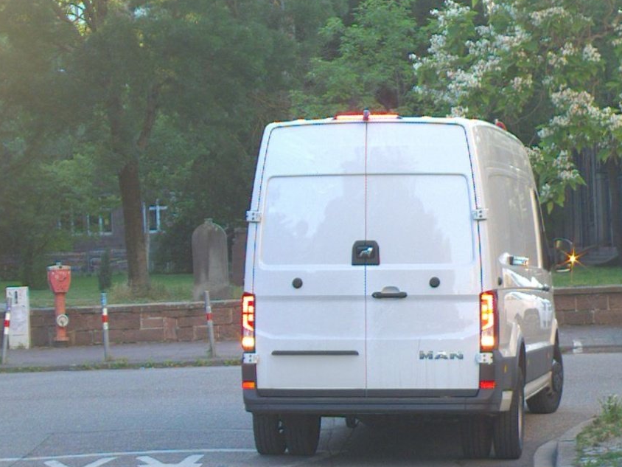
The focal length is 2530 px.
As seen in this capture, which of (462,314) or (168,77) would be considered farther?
(168,77)

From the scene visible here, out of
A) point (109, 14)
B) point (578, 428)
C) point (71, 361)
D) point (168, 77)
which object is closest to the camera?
point (578, 428)

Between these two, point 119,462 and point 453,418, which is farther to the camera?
point 119,462

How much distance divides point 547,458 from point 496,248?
2454 mm

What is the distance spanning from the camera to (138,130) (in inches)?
2335

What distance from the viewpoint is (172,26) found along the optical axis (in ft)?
176

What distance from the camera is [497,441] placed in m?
18.9

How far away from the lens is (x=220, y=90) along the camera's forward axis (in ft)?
178

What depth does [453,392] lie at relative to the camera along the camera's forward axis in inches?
713

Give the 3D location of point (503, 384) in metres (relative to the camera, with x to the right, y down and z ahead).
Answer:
(1.38, 1.07, 18.05)

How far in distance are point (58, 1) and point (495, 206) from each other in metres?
38.4

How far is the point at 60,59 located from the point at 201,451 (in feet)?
144

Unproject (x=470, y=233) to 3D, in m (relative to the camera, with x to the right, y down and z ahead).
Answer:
(1.15, 0.00, 18.12)

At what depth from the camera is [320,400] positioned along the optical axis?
59.7 feet

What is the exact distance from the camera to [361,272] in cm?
1820

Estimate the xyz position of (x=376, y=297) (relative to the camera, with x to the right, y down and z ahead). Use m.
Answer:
(0.48, 0.46, 18.17)

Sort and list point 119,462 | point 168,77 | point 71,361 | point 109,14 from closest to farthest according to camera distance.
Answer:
point 119,462 < point 71,361 < point 168,77 < point 109,14

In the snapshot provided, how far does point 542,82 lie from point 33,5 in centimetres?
3036

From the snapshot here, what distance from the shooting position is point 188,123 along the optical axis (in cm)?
6495

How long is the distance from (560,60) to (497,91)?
8.19 ft

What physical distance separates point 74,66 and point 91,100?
167 cm

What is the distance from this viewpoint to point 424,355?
18.1 meters

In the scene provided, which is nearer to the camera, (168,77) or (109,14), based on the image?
(168,77)
